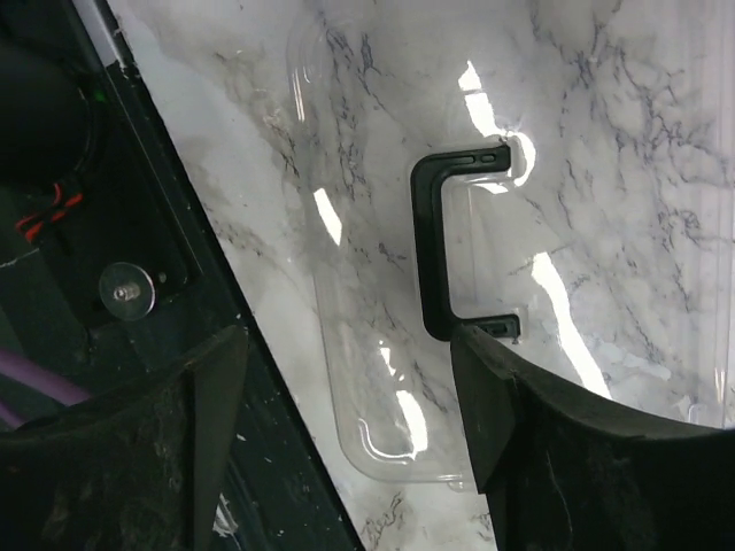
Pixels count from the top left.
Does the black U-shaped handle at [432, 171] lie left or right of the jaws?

right

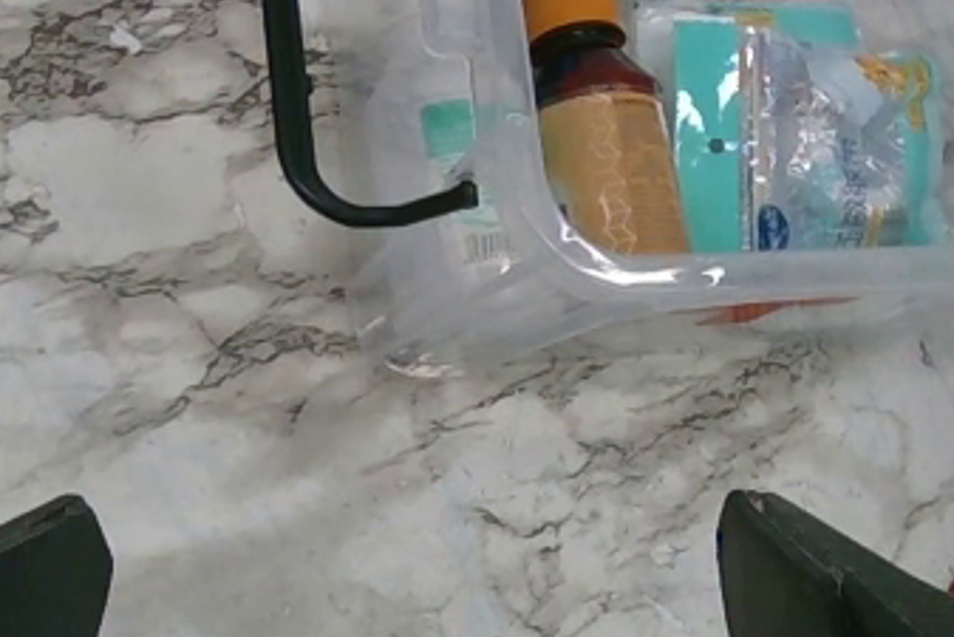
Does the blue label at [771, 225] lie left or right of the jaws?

right

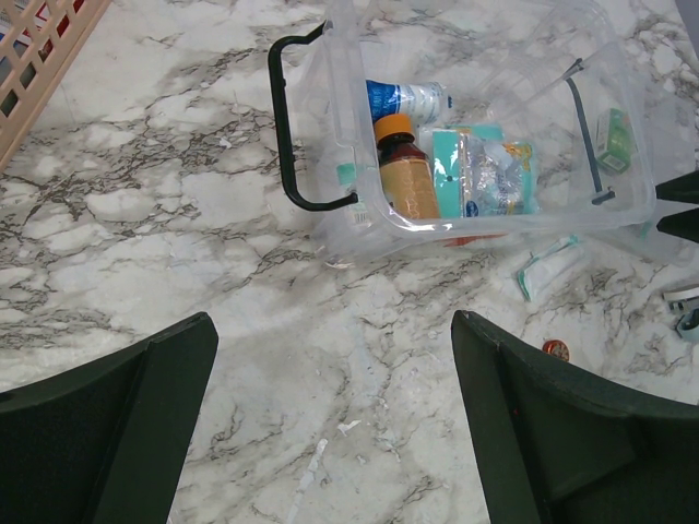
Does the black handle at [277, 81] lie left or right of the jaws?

left

